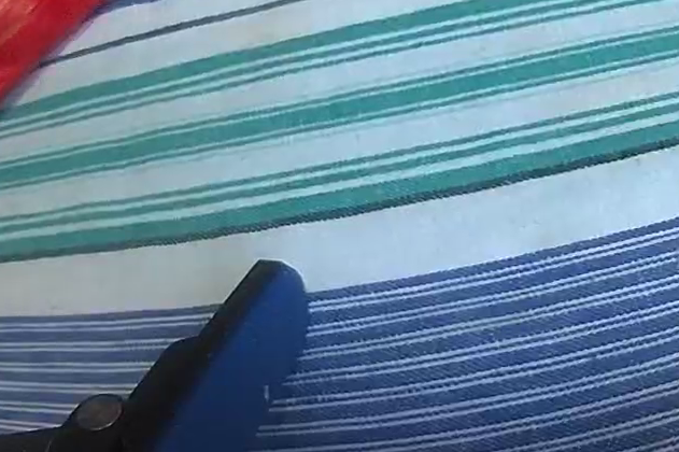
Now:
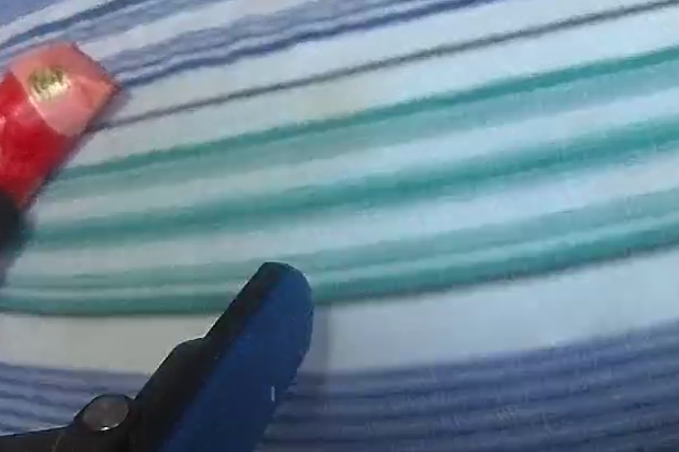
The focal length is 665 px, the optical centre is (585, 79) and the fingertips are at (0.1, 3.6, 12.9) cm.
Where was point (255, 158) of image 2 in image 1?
[185, 88]
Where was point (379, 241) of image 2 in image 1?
[313, 162]
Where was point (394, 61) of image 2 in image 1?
out of view
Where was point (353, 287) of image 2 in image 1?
[286, 208]
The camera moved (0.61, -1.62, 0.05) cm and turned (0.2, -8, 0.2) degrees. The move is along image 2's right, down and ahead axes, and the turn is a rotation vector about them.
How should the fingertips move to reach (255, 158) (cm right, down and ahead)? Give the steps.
Same point in image 1: (185, 88)
Lens distortion: too large to triangulate
Depth ~ 14.4 cm
Right of the camera ~ -7.9 cm
Down from the camera ~ 1.9 cm
From the fingertips = (right, down, depth) - fingertips = (-7.9, 1.9, 14.4) - (0.1, 3.6, 12.9) = (-8.0, -1.7, 1.5) cm
If I closed now, would that point be between the fingertips? no
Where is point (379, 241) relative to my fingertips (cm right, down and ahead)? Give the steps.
Same point in image 1: (313, 162)
Lens distortion: noticeable, but triangulation still works here
With the camera's turn undone = (313, 162) rotated by (-0.2, 8, -0.2) degrees = (416, 161)
Shift in y = 161 - 241 = -80 px
Pixels from centre = 161 - 79 = 82 px
Depth = (focal length * move down - pixels from centre * move ahead) / shift = (665 * (-1.62) - 82 * 0.05) / (-80) = (-1077.3 - 4.1) / (-80) = -1081.4 / (-80) = 13.5 cm
Right of the camera ~ -4.4 cm
Down from the camera ~ 3.5 cm
From the fingertips = (right, down, depth) - fingertips = (-4.4, 3.5, 13.5) - (0.1, 3.6, 12.9) = (-4.5, -0.1, 0.6) cm
If I closed now, would that point be between the fingertips? maybe
